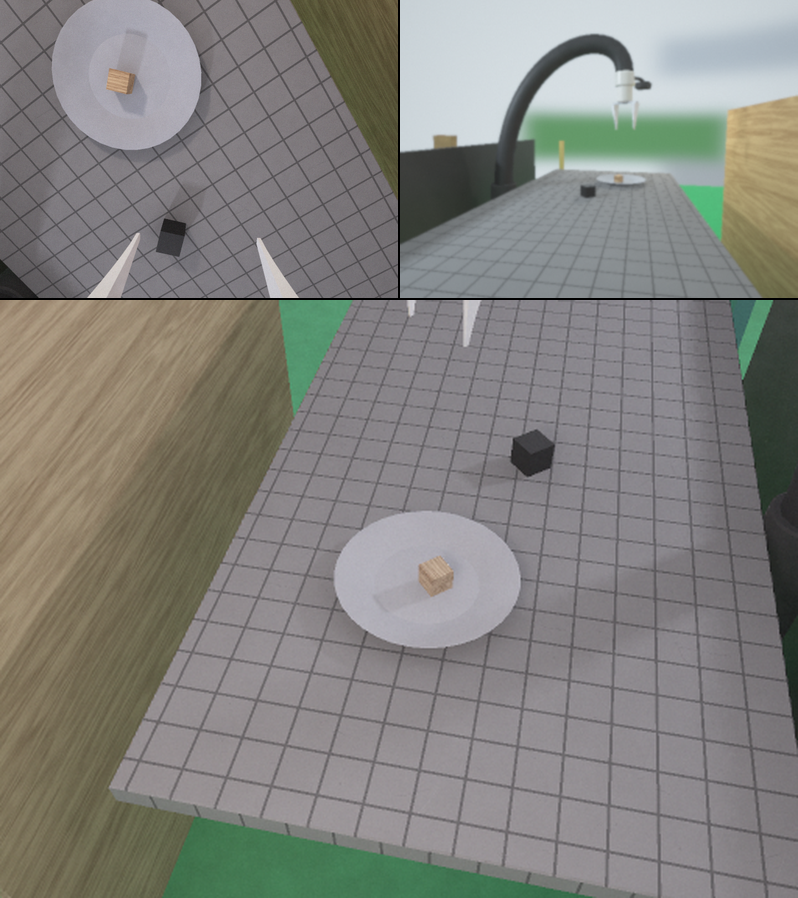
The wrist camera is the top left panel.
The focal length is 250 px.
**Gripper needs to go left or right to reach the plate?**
left

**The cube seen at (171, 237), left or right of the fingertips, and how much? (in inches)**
1.8 to the left

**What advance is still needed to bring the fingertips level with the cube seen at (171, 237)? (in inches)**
7.2

